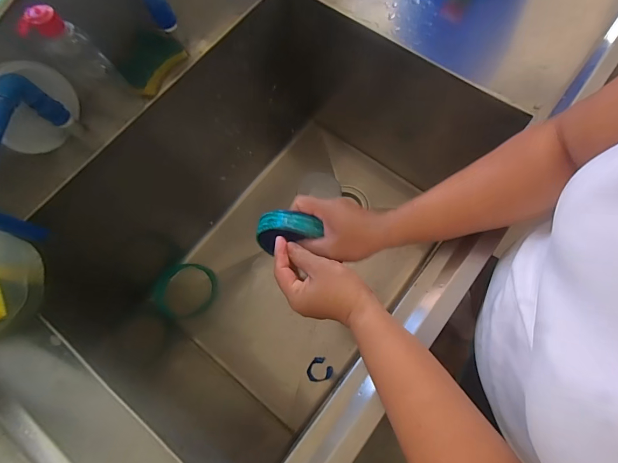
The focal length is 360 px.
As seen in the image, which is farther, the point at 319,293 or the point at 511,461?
the point at 319,293

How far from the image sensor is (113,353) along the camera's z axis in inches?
29.82

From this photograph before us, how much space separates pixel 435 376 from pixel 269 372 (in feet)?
2.994

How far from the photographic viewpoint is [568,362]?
7.35 inches

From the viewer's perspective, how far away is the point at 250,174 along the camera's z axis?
1.078 metres

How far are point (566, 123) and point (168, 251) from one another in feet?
2.831

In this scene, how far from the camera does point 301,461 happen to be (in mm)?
383

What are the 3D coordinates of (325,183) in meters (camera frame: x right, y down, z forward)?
(0.045, -0.119, 0.888)

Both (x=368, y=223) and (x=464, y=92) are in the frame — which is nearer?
(x=368, y=223)

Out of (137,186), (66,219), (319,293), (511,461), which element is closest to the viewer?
(511,461)

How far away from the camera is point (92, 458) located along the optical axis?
0.409 metres

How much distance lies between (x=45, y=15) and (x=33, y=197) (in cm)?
27.0

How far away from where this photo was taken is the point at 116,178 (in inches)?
35.60

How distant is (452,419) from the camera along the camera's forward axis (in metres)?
0.289

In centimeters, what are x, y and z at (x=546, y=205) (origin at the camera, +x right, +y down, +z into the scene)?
(23.3, -2.5, 33.1)

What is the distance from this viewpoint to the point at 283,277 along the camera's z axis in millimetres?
412

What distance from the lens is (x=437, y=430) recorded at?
11.14 inches

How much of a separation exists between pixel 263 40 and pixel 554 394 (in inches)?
31.29

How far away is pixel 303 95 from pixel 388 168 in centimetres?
28.3

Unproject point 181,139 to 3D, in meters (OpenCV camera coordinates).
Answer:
(-0.322, -0.236, 0.956)

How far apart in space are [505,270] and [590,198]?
6.67 inches

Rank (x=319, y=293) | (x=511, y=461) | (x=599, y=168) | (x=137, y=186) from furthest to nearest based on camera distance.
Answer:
1. (x=137, y=186)
2. (x=319, y=293)
3. (x=511, y=461)
4. (x=599, y=168)

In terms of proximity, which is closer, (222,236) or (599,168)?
(599,168)
